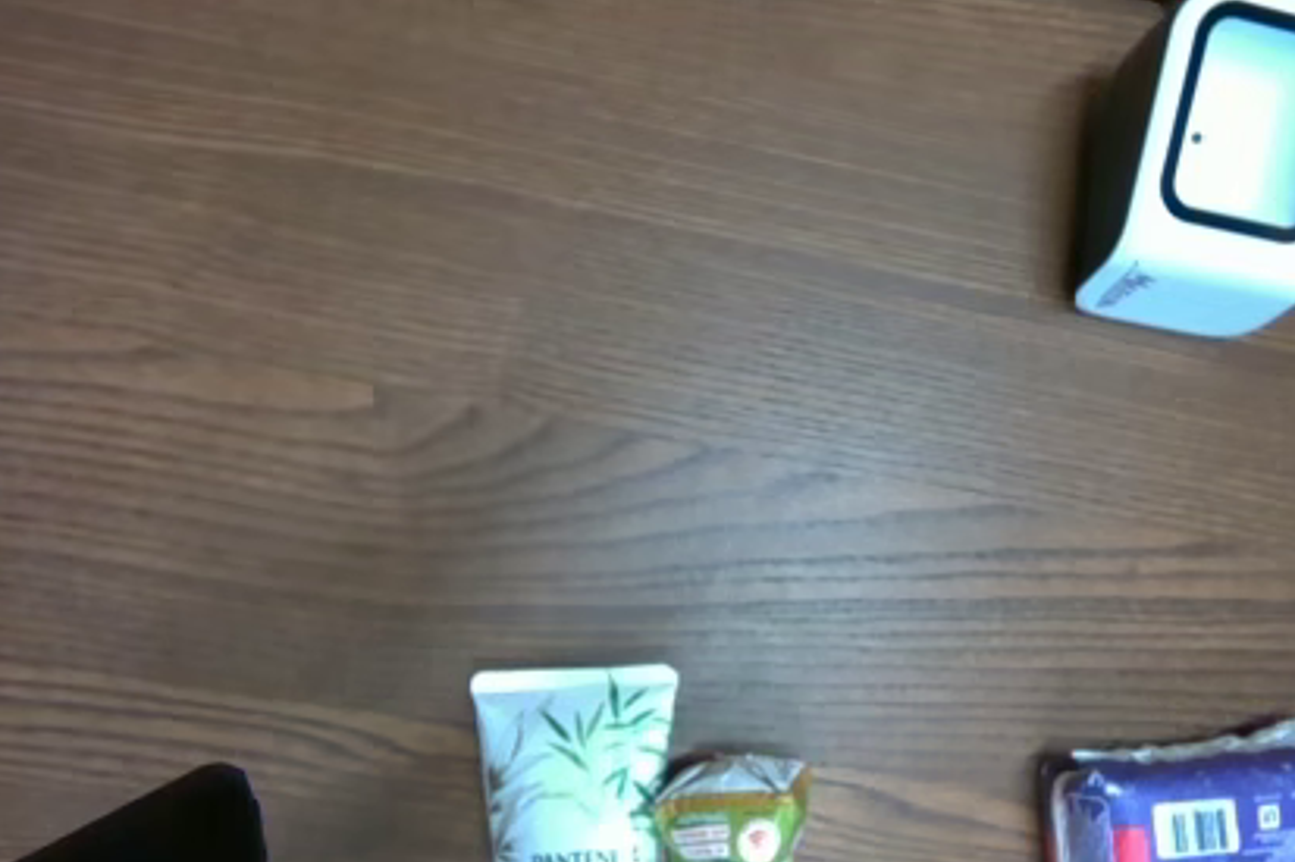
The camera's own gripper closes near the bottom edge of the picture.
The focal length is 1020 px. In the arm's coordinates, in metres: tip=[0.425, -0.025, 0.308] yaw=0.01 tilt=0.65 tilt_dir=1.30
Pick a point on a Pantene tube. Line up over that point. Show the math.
Pantene tube: pixel (575, 722)
Going straight down, the gripper lands at: (609, 675)
Error right in the image: about -0.012 m
Error up in the image: about -0.018 m
Image right, in the arm's axes = (cos(yaw), sin(yaw)) = (cos(0.01), sin(0.01)) = (1.000, 0.010)
Image up, in the arm's axes = (-sin(yaw), cos(yaw)) = (-0.010, 1.000)
Move = error right * image right + error up * image up = -0.012 * (1.000, 0.010) + (-0.018) * (-0.010, 1.000) = (-0.012, -0.018) m
Goal = tip + move = (0.425, -0.025) + (-0.012, -0.018) = (0.413, -0.043) m
Length of the move = sqrt((-0.012)^2 + (-0.018)^2) = 0.022 m
Lined up already (within 0.02 m)? 0.022 >= 0.02, so no
